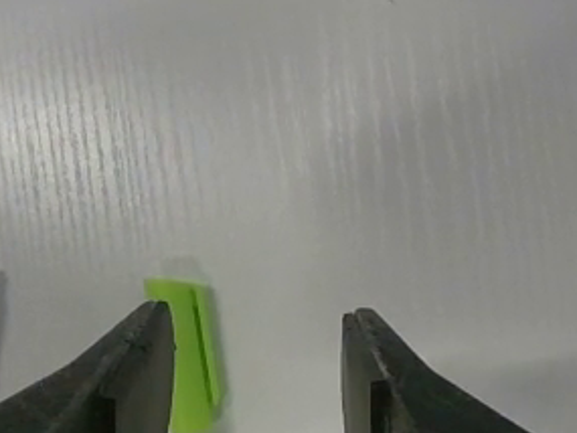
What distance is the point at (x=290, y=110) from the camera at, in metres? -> 0.211 metres
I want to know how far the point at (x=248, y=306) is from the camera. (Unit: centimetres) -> 21.0 centimetres
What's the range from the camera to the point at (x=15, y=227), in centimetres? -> 23.3 centimetres
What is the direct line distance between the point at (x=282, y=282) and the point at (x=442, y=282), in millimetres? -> 41 millimetres
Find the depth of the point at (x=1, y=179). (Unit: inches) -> 9.3 inches
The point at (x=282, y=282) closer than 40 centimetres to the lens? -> yes
